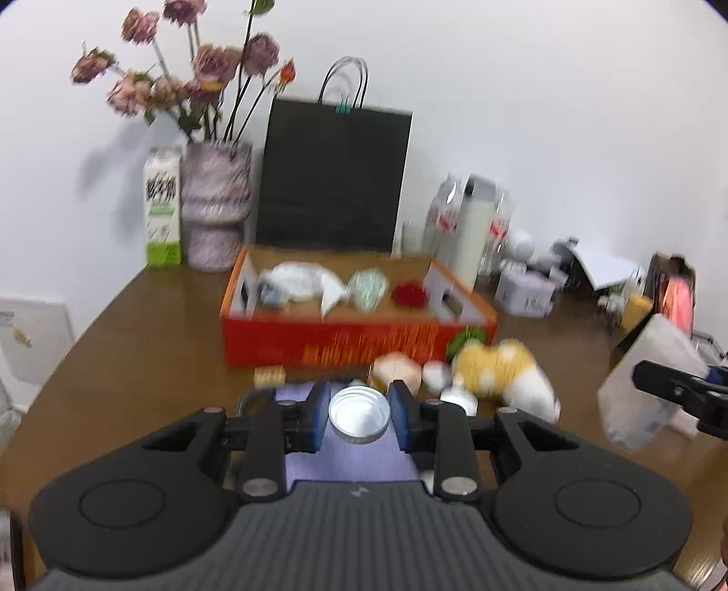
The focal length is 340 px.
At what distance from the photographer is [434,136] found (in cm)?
65.1

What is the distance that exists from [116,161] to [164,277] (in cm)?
32.2

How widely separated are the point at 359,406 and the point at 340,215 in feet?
1.642

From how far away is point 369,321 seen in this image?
0.357 m

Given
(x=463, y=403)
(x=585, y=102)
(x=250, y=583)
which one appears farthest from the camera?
(x=585, y=102)

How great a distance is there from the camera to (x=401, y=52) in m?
0.556

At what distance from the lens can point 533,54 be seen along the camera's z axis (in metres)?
0.570

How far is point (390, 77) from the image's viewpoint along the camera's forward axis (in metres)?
0.579

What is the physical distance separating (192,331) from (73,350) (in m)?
0.177

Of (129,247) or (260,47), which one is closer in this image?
(260,47)

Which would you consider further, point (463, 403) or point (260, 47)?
point (260, 47)

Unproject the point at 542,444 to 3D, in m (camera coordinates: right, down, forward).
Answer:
(0.050, 0.039, 0.079)

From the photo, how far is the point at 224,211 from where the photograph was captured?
1.792 ft

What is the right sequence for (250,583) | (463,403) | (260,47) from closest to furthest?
(250,583), (463,403), (260,47)

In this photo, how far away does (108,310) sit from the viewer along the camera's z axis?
41.5 cm

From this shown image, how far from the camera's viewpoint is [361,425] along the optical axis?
0.439 ft

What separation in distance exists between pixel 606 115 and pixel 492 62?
1.291ft

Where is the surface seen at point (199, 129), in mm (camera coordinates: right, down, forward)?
(-279, -300, 479)

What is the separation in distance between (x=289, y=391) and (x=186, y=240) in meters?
0.461

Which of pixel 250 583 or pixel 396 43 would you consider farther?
pixel 396 43

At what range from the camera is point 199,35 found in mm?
468

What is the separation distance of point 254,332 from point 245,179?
0.353 m

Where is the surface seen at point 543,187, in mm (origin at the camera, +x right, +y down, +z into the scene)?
(458, -293, 732)
